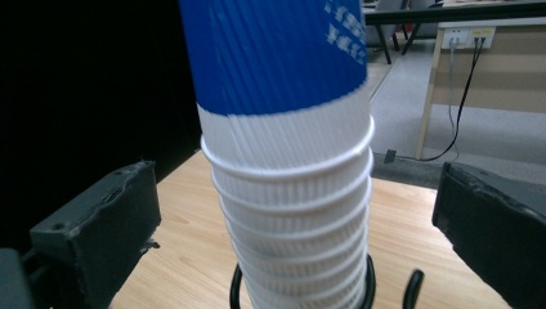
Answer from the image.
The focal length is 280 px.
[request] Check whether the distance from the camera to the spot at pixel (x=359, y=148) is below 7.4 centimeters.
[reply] No.
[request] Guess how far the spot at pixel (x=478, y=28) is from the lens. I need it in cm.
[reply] Approximately 111.0 centimeters.
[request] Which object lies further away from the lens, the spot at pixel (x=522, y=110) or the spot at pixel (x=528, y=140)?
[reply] The spot at pixel (x=528, y=140).
